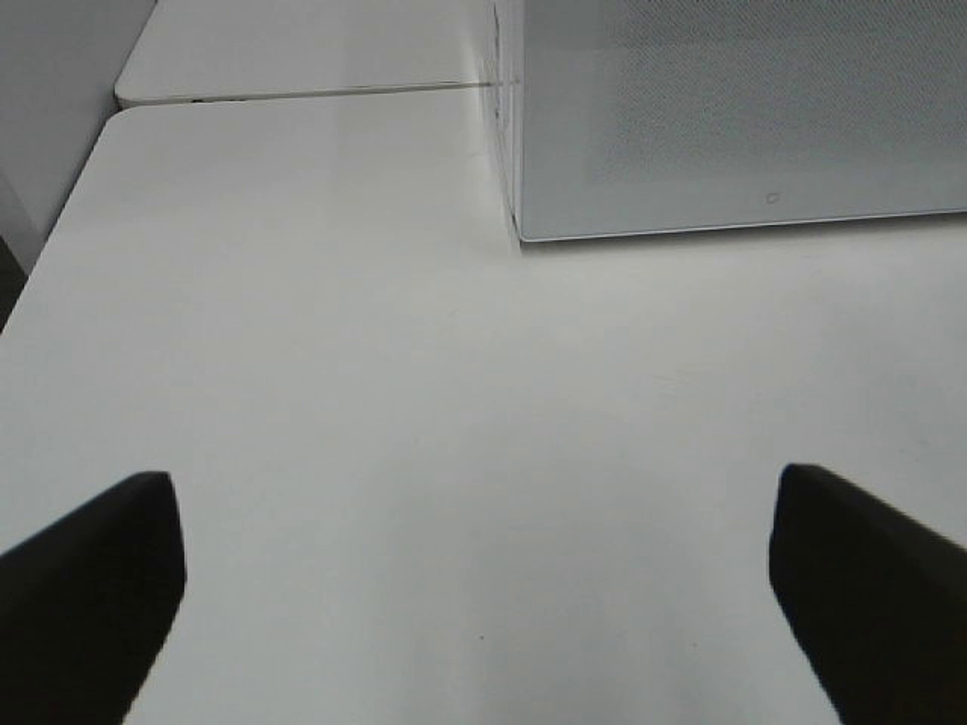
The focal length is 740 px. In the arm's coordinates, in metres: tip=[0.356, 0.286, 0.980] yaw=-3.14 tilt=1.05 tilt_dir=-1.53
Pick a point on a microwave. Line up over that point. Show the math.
Microwave: at (650, 117)
Going straight down, the gripper lands: below the image
Error right in the image ≈ 0.093 m
Error up in the image ≈ 0.326 m
Image right, in the arm's axes = (cos(yaw), sin(yaw)) = (cos(-3.14), sin(-3.14)) = (-1.000, -0.002)
Image up, in the arm's axes = (-sin(yaw), cos(yaw)) = (0.002, -1.000)
Move = error right × image right + error up × image up = 0.093 × (-1.000, -0.002) + 0.326 × (0.002, -1.000) = (-0.092, -0.326) m
Goal = tip + move = (0.356, 0.286) + (-0.092, -0.326) = (0.264, -0.040) m
Length of the move = √((-0.092)² + (-0.326)²) = 0.339 m
Lined up before the move (within 0.02 m)? 0.339 ≥ 0.02, so no
